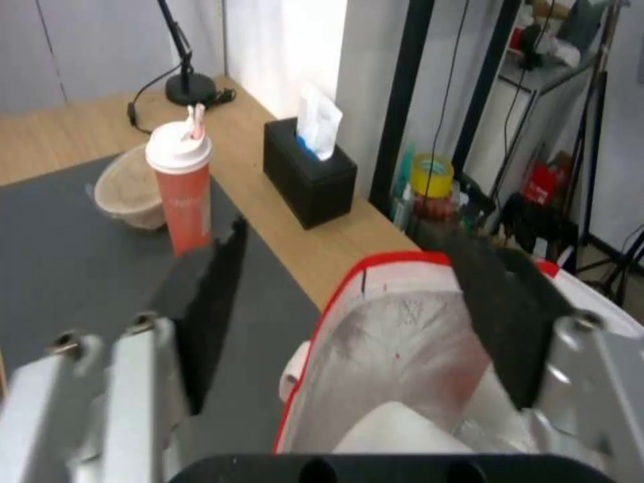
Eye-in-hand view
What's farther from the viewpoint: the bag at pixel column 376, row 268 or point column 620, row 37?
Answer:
Point column 620, row 37
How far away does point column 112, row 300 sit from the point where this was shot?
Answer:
Around 0.53 meters
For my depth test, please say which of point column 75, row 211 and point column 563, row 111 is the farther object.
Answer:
Point column 563, row 111
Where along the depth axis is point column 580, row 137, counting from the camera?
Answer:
Around 2.01 meters
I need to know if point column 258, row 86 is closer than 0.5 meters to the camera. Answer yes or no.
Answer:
No
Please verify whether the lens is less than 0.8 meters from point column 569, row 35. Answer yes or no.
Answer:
No
